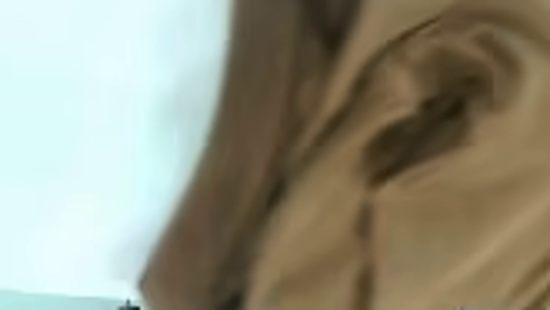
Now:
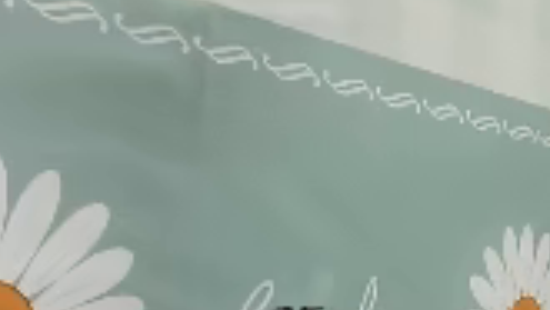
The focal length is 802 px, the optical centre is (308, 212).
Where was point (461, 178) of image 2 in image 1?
out of view
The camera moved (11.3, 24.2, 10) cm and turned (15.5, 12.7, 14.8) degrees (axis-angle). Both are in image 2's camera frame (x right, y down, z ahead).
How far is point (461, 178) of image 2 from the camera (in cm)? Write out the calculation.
In image 1: out of view, so can't triangulate
Depth by eye ≈ 43.0 cm
